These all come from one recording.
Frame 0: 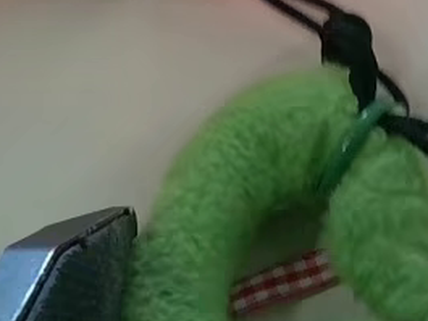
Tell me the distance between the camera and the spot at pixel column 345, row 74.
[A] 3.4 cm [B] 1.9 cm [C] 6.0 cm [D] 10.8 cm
[D] 10.8 cm
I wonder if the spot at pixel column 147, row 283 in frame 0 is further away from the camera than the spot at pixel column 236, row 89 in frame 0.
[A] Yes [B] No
[B] No
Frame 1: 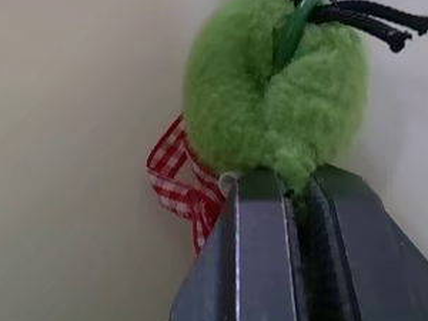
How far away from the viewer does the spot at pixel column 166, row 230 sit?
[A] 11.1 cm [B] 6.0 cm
[A] 11.1 cm
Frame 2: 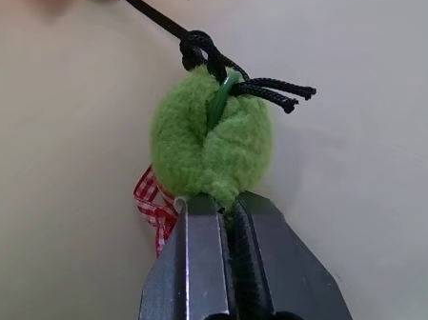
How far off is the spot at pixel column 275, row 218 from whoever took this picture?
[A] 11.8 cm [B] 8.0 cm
[B] 8.0 cm
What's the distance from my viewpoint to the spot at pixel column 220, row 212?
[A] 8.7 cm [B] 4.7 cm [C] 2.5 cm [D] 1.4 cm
[A] 8.7 cm
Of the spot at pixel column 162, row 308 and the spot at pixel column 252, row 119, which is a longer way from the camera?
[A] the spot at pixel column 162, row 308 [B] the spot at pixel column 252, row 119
[B] the spot at pixel column 252, row 119
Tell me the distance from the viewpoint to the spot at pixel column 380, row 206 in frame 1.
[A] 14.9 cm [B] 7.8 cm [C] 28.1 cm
[B] 7.8 cm
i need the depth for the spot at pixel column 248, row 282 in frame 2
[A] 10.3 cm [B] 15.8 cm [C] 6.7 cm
[C] 6.7 cm
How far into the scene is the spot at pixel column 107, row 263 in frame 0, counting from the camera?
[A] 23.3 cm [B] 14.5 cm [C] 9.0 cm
[C] 9.0 cm
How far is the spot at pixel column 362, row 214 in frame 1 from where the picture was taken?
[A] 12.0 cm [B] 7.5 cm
[B] 7.5 cm
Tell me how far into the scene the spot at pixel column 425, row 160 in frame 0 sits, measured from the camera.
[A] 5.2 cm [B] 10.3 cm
[B] 10.3 cm
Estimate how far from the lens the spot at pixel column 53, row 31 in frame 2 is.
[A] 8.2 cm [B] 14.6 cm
[B] 14.6 cm
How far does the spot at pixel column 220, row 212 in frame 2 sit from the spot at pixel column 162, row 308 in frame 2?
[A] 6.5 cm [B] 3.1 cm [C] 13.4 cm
[B] 3.1 cm
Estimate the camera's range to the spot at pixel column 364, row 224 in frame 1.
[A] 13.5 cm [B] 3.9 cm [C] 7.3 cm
[C] 7.3 cm
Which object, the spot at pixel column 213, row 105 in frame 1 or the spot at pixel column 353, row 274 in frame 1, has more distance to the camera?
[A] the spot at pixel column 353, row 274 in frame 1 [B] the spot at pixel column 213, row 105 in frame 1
[B] the spot at pixel column 213, row 105 in frame 1
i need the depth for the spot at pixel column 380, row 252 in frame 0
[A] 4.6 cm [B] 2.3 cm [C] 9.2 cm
[C] 9.2 cm
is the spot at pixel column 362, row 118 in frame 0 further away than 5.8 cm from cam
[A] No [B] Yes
[B] Yes
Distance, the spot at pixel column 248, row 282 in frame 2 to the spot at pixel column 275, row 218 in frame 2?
1.8 cm
